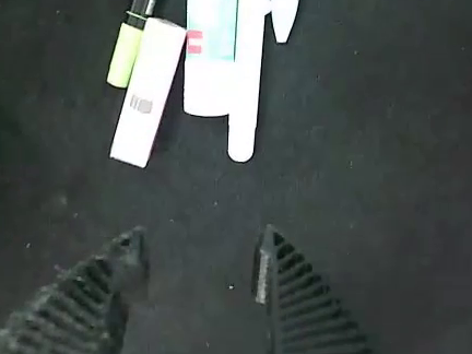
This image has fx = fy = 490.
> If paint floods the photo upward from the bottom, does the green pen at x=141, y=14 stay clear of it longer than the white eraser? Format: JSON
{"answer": "yes"}
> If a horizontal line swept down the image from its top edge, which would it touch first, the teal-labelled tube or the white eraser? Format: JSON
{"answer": "the teal-labelled tube"}
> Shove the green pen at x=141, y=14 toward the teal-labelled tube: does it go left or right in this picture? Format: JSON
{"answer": "right"}
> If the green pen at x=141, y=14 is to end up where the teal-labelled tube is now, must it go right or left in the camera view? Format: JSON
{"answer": "right"}
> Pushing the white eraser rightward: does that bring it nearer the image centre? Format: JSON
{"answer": "yes"}
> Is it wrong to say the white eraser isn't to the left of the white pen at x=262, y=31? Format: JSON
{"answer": "yes"}
